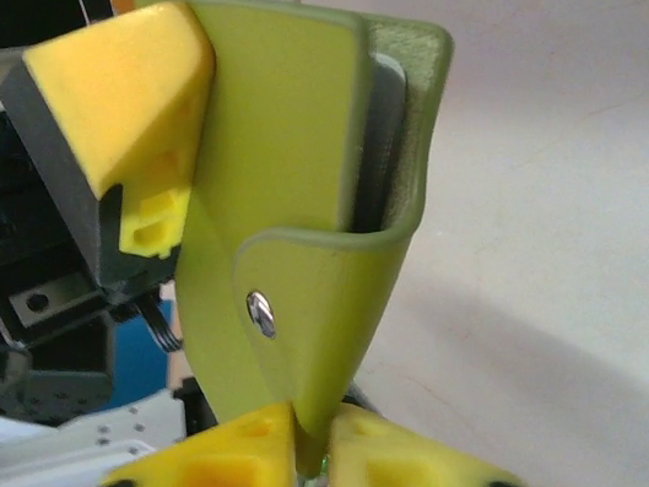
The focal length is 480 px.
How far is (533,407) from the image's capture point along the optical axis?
0.869 feet

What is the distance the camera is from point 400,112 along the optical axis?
0.070 metres

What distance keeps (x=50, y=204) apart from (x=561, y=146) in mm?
238

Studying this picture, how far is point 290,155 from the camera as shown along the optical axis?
8.0 centimetres

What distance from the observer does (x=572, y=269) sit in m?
0.246

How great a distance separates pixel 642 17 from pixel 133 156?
0.234 m

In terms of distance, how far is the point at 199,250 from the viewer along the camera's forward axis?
120mm

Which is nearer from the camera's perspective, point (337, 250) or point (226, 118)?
point (337, 250)

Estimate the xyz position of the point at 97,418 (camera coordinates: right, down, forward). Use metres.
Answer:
(-0.191, 0.147, 0.391)

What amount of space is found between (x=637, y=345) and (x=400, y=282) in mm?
190

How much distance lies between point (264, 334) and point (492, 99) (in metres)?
0.260

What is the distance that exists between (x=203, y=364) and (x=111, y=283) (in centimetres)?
3.7

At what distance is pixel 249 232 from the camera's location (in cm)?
9.7

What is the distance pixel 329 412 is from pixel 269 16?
67mm

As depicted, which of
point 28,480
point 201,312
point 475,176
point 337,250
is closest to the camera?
point 337,250

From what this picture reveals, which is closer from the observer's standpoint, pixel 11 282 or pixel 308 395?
pixel 308 395

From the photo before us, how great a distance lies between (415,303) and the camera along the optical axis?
0.367 m

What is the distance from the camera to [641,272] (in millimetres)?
214

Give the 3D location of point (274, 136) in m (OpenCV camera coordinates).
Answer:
(-0.009, -0.018, 0.083)

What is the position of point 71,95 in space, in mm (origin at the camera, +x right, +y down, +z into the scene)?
(-50, -29, 94)

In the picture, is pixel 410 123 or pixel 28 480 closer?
pixel 410 123

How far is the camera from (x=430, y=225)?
35.5cm

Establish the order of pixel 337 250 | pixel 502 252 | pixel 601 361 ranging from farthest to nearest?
pixel 502 252, pixel 601 361, pixel 337 250
